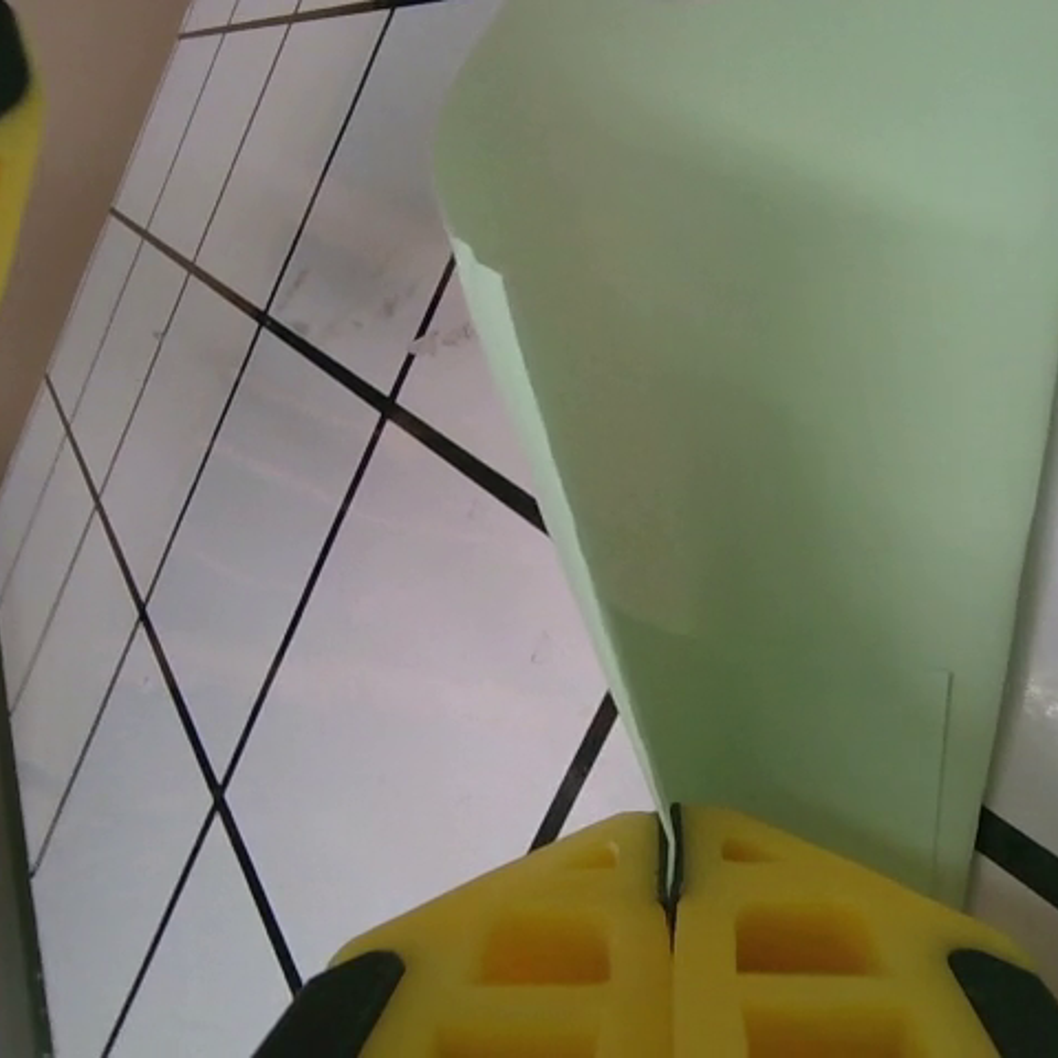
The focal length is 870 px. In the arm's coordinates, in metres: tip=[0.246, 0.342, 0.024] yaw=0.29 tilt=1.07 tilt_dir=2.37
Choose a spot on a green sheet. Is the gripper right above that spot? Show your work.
Green sheet: at (770, 232)
Spot straight below the gripper: (747, 863)
Error right in the picture ~ 0.016 m
Error up in the picture ~ 0.081 m
Picture right, in the arm's axes = (cos(yaw), sin(yaw)) = (cos(0.29), sin(0.29)) = (0.958, 0.286)
Picture up, in the arm's axes = (-sin(yaw), cos(yaw)) = (-0.286, 0.958)
Move = error right * picture right + error up * picture up = 0.016 * (0.958, 0.286) + 0.081 * (-0.286, 0.958) = (-0.008, 0.082) m
Goal = tip + move = (0.246, 0.342) + (-0.008, 0.082) = (0.238, 0.424) m
Length of the move = sqrt((-0.008)**2 + 0.082**2) = 0.082 m
Lined up (within 0.02 m)? 0.082 >= 0.02, so no
